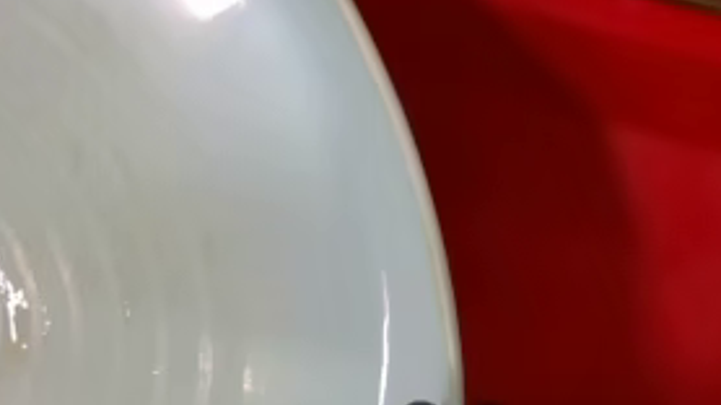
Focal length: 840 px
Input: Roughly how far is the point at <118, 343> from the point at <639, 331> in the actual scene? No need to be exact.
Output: 7 centimetres
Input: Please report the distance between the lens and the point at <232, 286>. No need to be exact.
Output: That's 11 centimetres.
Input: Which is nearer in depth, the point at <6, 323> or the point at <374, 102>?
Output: That's the point at <374, 102>.
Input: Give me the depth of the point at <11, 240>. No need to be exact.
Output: It's roughly 13 centimetres from the lens.
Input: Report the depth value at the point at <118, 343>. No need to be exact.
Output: Its depth is about 12 centimetres.
